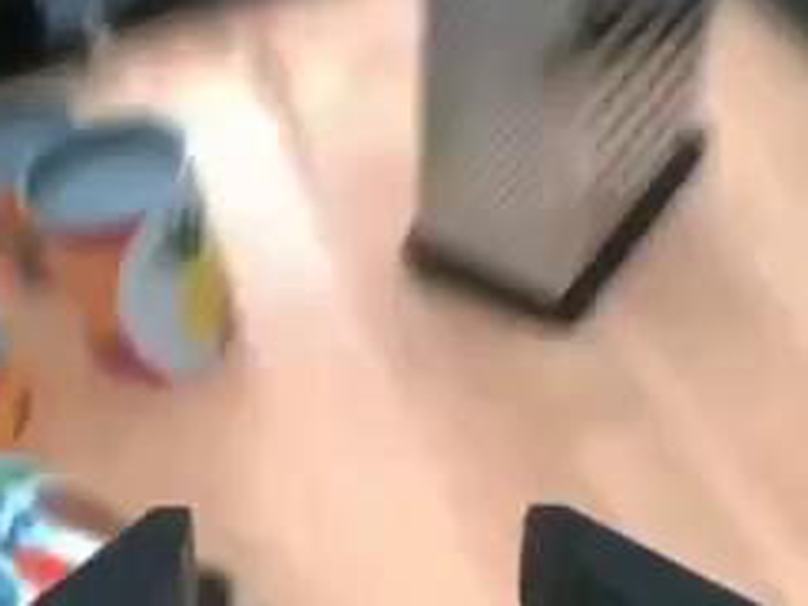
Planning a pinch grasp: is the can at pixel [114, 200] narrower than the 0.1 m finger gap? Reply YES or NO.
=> YES
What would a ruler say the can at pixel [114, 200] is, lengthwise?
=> 0.102 m
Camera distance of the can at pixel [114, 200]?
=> 0.386 m
